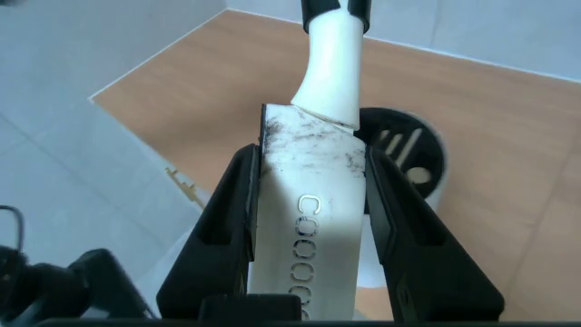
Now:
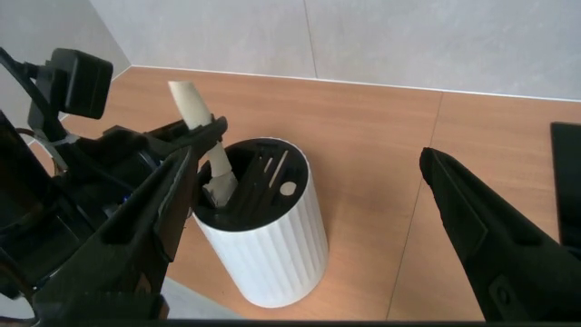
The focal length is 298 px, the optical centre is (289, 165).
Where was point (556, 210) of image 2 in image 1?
out of view
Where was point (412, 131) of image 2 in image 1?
[550, 126]
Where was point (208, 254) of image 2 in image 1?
hidden
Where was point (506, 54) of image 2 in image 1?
out of view
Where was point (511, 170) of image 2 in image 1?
out of view
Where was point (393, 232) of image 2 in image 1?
[509, 238]
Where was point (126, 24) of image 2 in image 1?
out of view
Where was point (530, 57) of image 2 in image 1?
out of view
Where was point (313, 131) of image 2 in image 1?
[421, 106]
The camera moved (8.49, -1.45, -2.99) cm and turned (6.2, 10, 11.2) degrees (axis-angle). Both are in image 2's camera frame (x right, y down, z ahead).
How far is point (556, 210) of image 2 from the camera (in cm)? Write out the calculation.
Match in image 1: out of view, so can't triangulate
Estimated depth ≈ 45.6 cm
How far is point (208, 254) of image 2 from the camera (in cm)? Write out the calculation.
Match in image 1: hidden, so can't triangulate
Estimated depth ≈ 53.9 cm
